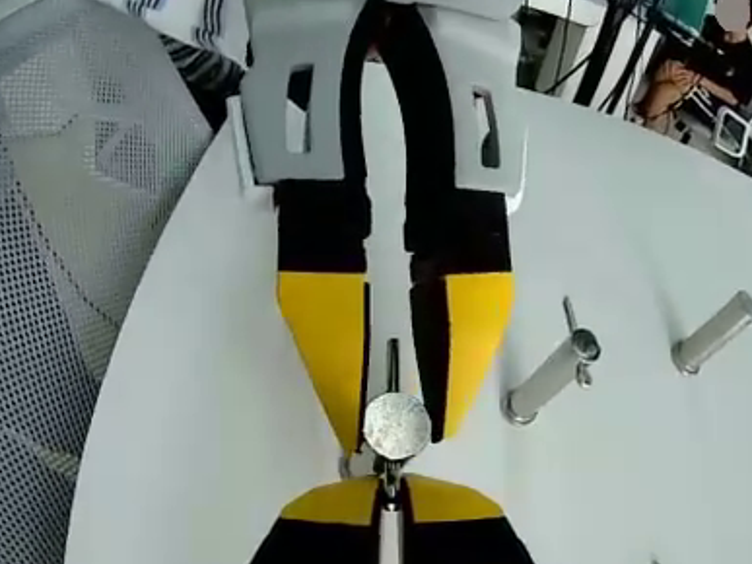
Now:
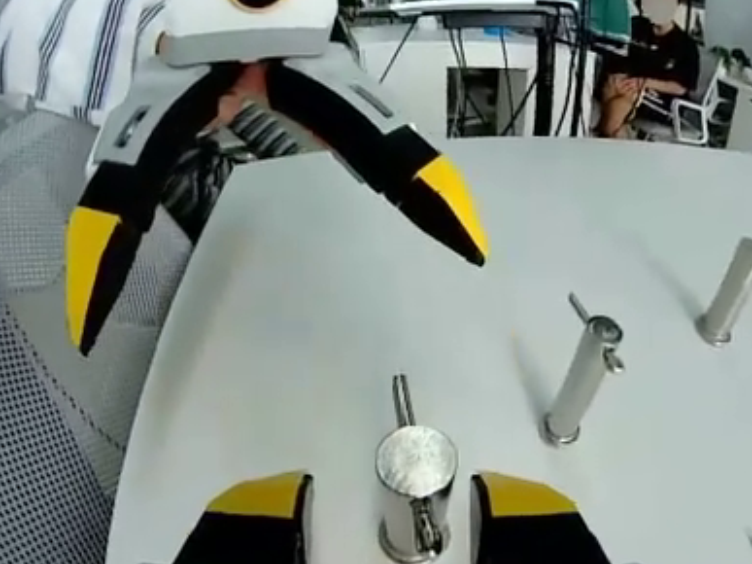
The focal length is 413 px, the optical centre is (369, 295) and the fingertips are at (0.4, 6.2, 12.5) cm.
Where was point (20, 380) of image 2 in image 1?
[22, 259]
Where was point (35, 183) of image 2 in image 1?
[65, 51]
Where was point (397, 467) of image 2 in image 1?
[378, 427]
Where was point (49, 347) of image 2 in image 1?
[53, 219]
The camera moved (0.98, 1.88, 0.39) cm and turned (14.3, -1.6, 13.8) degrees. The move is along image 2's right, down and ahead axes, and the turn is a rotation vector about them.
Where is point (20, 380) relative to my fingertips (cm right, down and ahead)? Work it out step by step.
Same point in image 1: (22, 259)
Lens distortion: too large to triangulate
Estimated depth: about 15.0 cm
Right of the camera: about -17.7 cm
Down from the camera: about 4.3 cm
From the fingertips = (right, down, depth) - fingertips = (-17.7, 4.3, 15.0) - (0.4, 6.2, 12.5) = (-18.1, -1.9, 2.5) cm
Between the fingers? no
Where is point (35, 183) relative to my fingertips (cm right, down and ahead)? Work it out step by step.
Same point in image 1: (65, 51)
Lens distortion: too large to triangulate
Estimated depth: about 18.8 cm
Right of the camera: about -20.8 cm
Down from the camera: about -7.0 cm
From the fingertips = (right, down, depth) - fingertips = (-20.8, -7.0, 18.8) - (0.4, 6.2, 12.5) = (-21.2, -13.2, 6.3) cm
Between the fingers? no
